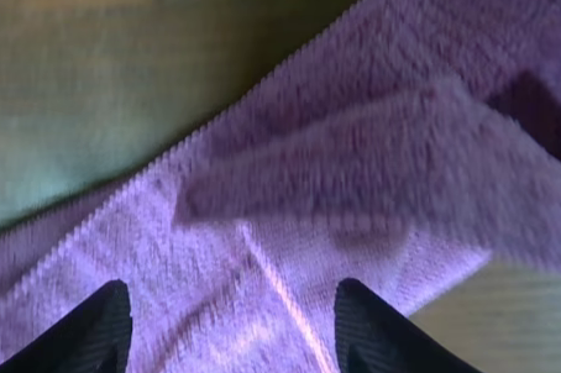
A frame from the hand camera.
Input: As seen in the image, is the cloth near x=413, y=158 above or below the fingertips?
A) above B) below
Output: A
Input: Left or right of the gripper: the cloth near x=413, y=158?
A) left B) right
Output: B
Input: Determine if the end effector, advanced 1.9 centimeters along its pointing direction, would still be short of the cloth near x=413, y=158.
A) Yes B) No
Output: B
